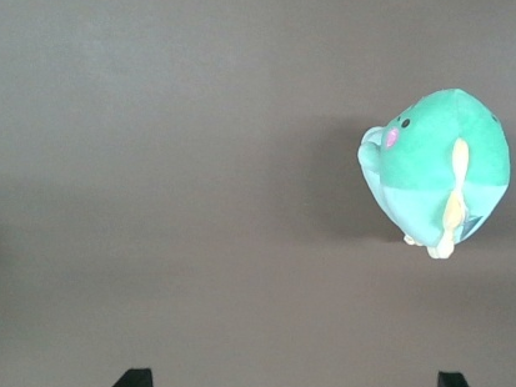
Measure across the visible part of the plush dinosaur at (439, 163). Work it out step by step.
Actual size ≈ 10.5 cm
Edges: (403, 113), (482, 223)
Size in the image = √((482 − 403)² + (223 − 113)²) = 135 px
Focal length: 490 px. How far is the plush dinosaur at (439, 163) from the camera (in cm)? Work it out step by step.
Depth = focal length × actual size / size in the image = 490 × 10.5 / 135 = 38.1 cm
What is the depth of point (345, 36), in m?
0.507
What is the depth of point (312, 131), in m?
0.525
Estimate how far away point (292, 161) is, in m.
0.531
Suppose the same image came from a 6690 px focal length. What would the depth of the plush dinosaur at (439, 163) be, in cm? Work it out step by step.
Depth = focal length × actual size / size in the image = 6690 × 10.5 / 135 = 520.3 cm
